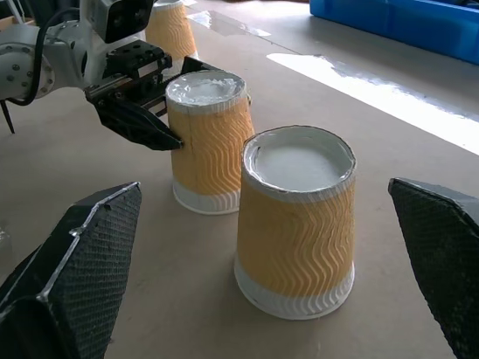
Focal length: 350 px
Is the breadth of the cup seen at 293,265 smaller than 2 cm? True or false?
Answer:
false
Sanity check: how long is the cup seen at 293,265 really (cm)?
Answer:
10.2
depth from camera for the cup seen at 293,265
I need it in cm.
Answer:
16.4
